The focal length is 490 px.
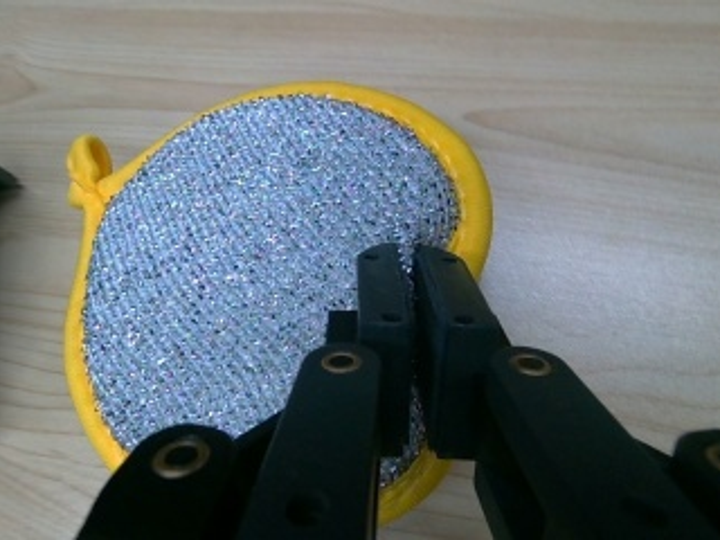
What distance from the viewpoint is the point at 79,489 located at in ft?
0.470

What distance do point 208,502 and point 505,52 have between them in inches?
6.30

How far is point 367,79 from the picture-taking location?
16.8 cm

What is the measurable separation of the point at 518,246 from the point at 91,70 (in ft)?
0.583

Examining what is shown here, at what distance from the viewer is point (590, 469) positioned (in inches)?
2.05

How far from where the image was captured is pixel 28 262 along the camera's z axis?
0.172m

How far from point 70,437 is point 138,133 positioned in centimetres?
10.6

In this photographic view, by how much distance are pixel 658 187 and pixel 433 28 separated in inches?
3.59

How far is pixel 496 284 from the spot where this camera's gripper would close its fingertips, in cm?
3.8

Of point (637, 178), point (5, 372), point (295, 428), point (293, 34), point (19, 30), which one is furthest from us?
point (19, 30)

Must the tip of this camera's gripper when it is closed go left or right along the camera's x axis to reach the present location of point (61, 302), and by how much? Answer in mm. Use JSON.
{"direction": "left", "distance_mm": 110}

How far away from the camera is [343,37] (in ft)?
0.578

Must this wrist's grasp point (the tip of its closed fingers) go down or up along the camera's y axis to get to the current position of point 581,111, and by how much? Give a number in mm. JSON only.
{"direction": "up", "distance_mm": 55}

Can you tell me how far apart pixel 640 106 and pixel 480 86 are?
0.159 feet

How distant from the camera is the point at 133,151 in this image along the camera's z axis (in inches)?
7.01

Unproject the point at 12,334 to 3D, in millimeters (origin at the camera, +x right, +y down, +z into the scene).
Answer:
(-116, 21, 164)

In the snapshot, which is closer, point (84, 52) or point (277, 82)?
point (277, 82)

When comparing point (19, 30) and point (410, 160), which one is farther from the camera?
point (19, 30)

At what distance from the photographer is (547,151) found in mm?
147

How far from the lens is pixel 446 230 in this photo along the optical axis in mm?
116

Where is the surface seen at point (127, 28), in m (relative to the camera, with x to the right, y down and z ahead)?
(-0.095, -0.099, 0.199)

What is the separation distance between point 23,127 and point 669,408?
9.43 inches

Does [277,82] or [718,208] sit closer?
[718,208]

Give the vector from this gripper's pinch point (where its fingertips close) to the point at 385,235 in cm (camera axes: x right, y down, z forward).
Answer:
(-0.4, -1.5, 0.6)

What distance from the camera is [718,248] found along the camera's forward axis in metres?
0.130

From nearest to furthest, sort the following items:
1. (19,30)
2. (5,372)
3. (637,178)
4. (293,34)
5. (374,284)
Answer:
(374,284) → (637,178) → (5,372) → (293,34) → (19,30)

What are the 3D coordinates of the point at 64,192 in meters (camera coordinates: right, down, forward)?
(-0.108, -0.028, 0.178)
